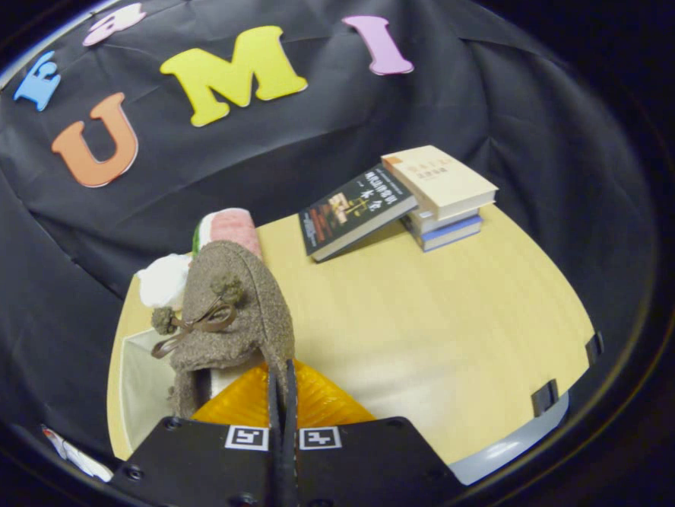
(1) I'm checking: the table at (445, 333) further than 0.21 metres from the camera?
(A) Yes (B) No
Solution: A
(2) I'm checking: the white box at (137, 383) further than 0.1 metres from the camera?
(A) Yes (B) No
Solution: A
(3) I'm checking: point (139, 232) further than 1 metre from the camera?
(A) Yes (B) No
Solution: B
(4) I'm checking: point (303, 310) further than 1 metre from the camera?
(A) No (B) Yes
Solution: A
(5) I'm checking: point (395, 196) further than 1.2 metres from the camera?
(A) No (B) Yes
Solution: A
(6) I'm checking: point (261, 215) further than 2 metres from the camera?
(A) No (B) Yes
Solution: A
